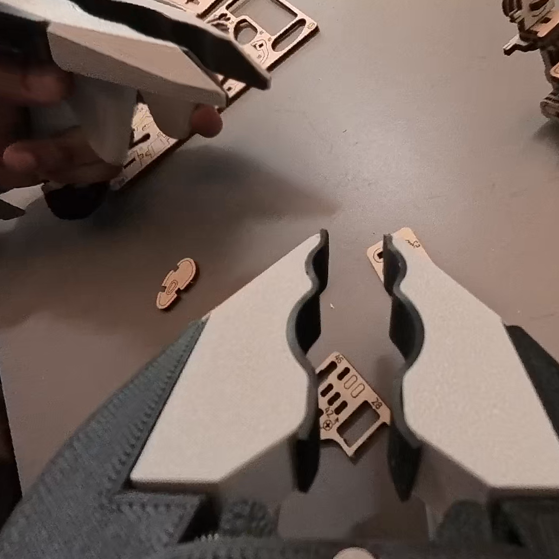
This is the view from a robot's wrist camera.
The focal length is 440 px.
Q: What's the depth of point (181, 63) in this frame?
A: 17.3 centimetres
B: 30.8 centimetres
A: A
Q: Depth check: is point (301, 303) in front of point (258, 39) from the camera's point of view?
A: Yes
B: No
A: A
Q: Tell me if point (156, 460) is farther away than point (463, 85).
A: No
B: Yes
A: A
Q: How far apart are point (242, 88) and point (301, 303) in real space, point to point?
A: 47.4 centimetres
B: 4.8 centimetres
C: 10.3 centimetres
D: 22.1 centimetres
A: D
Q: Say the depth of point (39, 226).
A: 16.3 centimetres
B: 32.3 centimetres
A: B
